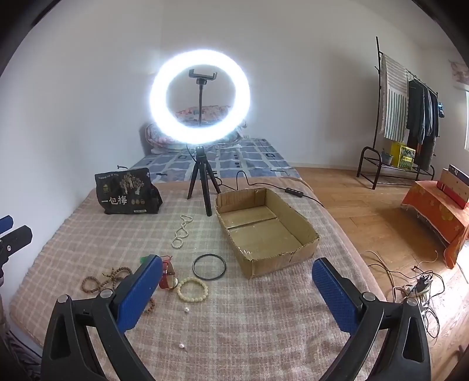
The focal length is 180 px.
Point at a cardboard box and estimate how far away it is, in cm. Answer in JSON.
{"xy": [271, 237], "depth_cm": 42.9}
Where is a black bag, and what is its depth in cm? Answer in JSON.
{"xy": [127, 192], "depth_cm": 50.9}
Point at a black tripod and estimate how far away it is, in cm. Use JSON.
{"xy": [202, 166], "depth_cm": 52.1}
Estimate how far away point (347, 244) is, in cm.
40.9
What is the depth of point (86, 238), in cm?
40.9
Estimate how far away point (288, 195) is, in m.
0.624
